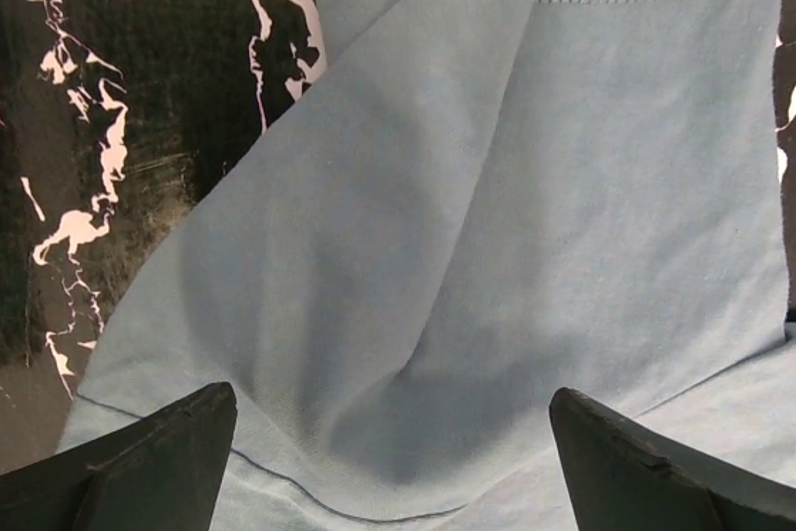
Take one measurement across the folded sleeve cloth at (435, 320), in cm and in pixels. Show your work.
Real span ~ 20.6 cm
Endpoints: (110, 320), (783, 320)
Apparent span = 783 - 110 = 673 px
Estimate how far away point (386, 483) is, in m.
0.151
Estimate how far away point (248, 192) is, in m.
0.143
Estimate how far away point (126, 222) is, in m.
0.146
